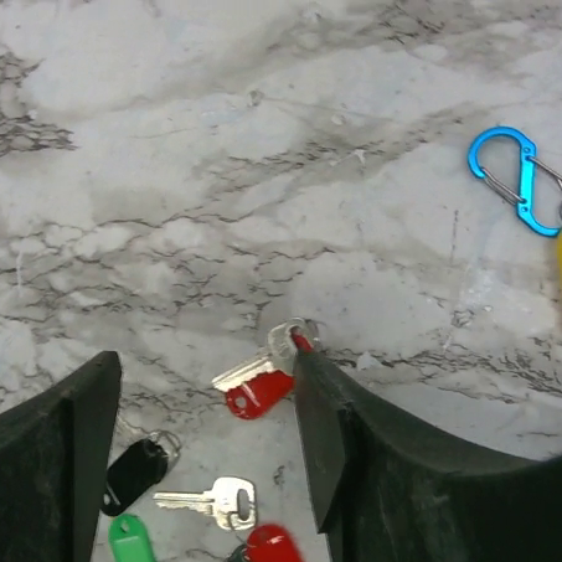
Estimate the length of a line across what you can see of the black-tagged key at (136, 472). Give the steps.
Real span ≈ 2.1 cm
Endpoints: (120, 456), (150, 486)
Span in the image = √((150 − 120)² + (486 − 456)²) = 42 px
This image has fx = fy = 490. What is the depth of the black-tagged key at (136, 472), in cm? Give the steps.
Distance from the camera = focal length × real span ÷ span in the image = 490 × 2.1 ÷ 42 = 24.5 cm
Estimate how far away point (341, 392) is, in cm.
10.6
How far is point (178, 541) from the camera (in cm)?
23.9
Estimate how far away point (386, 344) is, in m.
0.210
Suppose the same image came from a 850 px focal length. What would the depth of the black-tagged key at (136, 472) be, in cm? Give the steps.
Distance from the camera = focal length × real span ÷ span in the image = 850 × 2.1 ÷ 42 = 42.5 cm
